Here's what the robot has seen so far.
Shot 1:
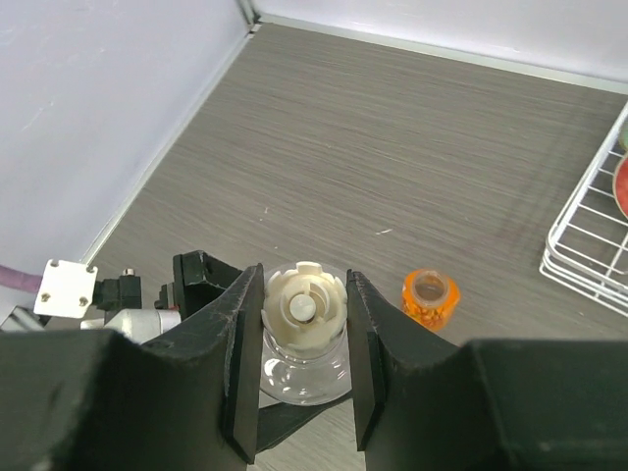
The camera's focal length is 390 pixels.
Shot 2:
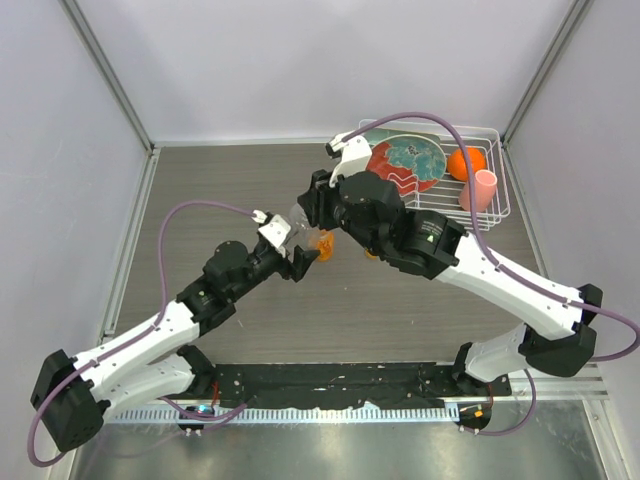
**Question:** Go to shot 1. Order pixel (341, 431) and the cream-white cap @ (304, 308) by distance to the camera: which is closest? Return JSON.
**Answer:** {"estimate": "cream-white cap @ (304, 308)"}

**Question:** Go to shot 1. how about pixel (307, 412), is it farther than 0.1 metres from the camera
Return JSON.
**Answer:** {"estimate": true}

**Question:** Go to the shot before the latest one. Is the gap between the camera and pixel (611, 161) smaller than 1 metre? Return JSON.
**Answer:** {"estimate": true}

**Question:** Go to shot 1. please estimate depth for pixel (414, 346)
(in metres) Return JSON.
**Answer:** {"estimate_m": 0.077}

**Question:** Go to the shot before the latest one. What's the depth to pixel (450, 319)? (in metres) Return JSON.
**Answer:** {"estimate_m": 0.477}

